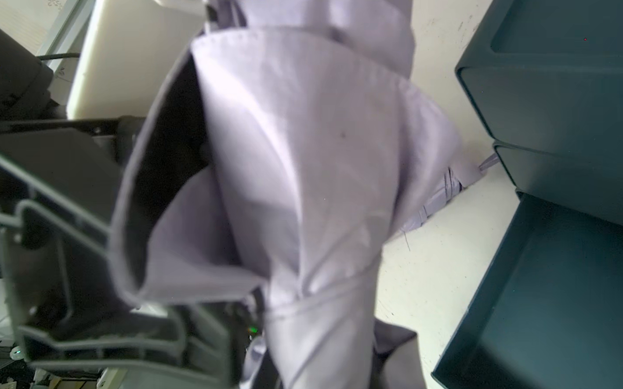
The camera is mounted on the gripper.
Give an estimate of the distance between pixel <576, 12> and the open drawer @ <570, 344>. Roughly is fine.
239 millimetres

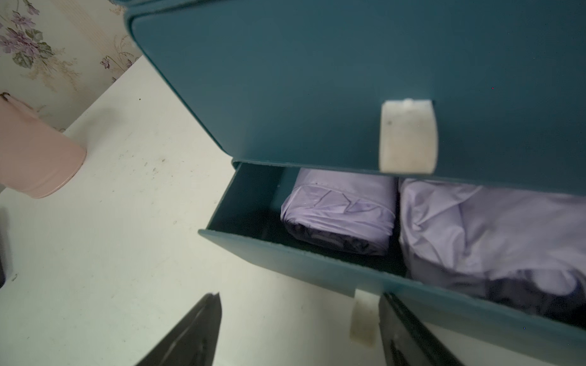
Give an estimate of the distance between pixel <407, 88> and pixel <205, 102>. Roughly is fine.
76 millimetres

